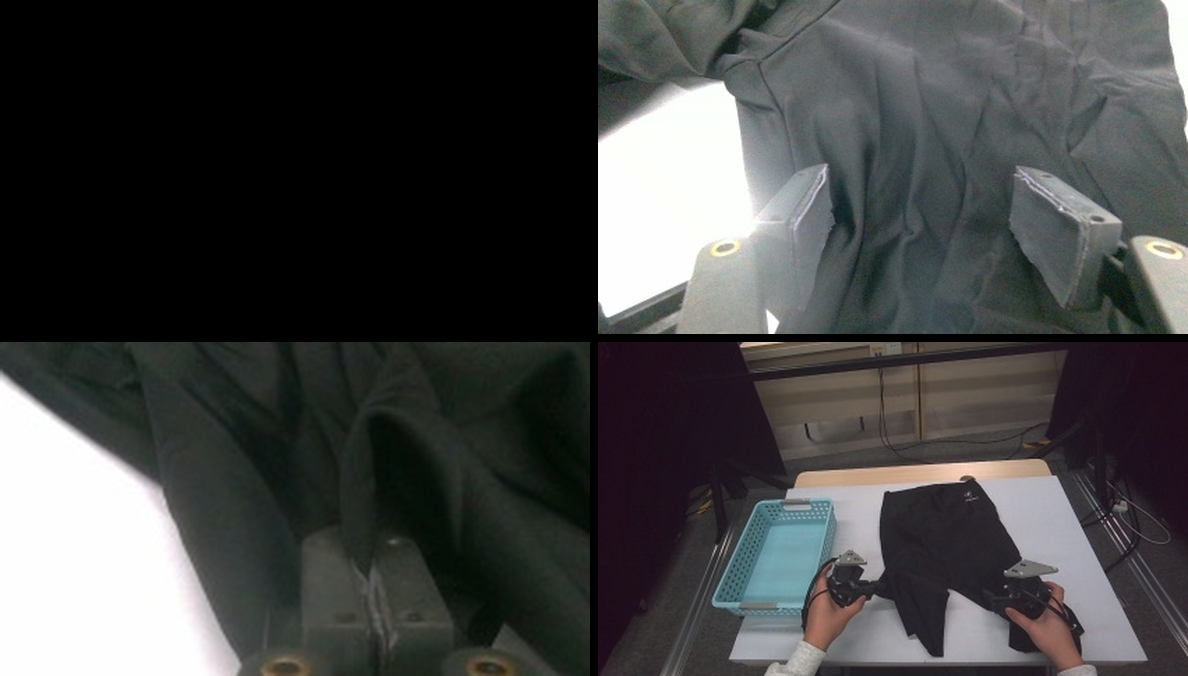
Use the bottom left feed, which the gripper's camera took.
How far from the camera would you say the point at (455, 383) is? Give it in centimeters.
19.3
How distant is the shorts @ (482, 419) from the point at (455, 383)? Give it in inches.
0.6
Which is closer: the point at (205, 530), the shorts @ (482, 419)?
point at (205, 530)
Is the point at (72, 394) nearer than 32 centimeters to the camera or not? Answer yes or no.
Yes
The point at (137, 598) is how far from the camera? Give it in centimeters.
15.5
